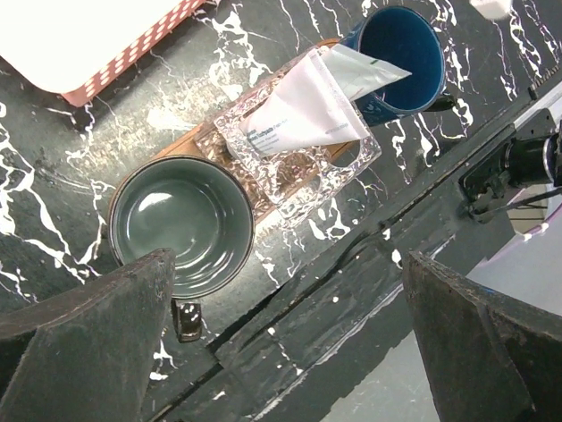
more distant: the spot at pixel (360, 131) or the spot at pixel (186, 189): The spot at pixel (186, 189).
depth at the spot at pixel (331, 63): 21.0 cm.
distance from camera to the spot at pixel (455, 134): 47.7 cm.
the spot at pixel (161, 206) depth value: 31.4 cm.
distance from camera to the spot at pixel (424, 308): 12.6 cm.
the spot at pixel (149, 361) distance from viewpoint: 12.9 cm.
